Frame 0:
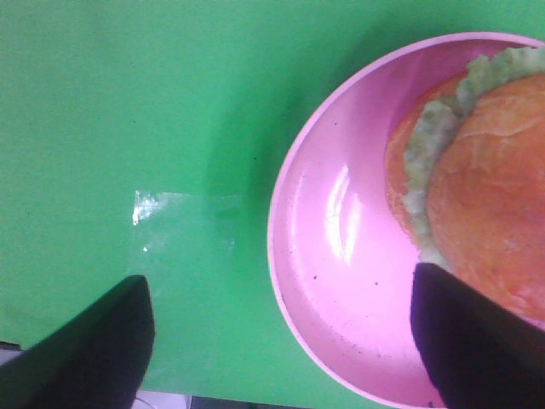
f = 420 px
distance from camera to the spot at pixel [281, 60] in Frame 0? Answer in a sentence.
The spot at pixel [281, 60] in Frame 0 appears at a camera distance of 22.0 cm.
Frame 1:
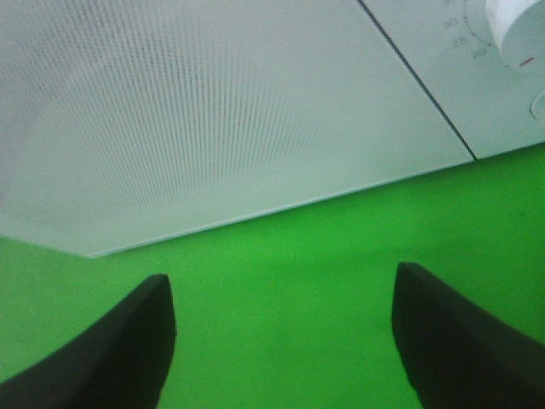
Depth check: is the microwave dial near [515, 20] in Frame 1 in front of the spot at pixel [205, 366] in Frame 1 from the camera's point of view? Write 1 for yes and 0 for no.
1
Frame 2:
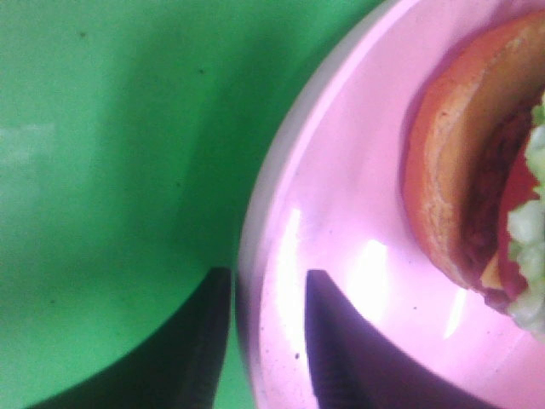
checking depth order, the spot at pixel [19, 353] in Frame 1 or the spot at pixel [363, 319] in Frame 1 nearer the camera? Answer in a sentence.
In the depth comparison of the spot at pixel [19, 353] in Frame 1 and the spot at pixel [363, 319] in Frame 1, the closer one is the spot at pixel [363, 319] in Frame 1.
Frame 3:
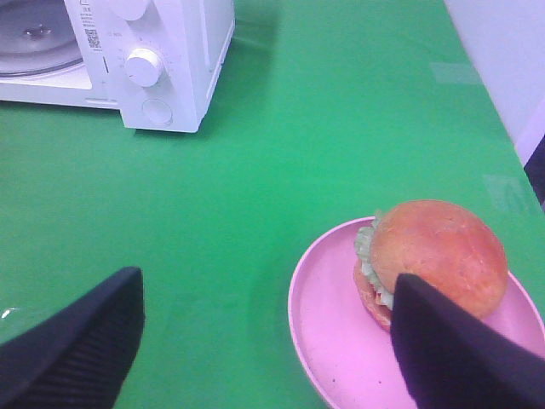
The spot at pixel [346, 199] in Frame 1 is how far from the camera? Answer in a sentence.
Measured from the camera, the spot at pixel [346, 199] in Frame 1 is 27.4 cm away.
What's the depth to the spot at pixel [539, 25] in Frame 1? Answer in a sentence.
The range from the camera to the spot at pixel [539, 25] in Frame 1 is 10.9 cm.
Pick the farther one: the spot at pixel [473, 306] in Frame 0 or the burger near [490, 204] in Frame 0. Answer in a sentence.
Between the spot at pixel [473, 306] in Frame 0 and the burger near [490, 204] in Frame 0, the one lying at greater depth is the burger near [490, 204] in Frame 0.
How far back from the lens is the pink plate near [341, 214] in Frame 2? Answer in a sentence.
The depth of the pink plate near [341, 214] in Frame 2 is 15.1 cm.
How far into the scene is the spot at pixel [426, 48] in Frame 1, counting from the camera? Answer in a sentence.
From the lens, the spot at pixel [426, 48] in Frame 1 is about 13.2 cm away.
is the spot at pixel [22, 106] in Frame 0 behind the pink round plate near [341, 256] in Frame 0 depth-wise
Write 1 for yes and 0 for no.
0
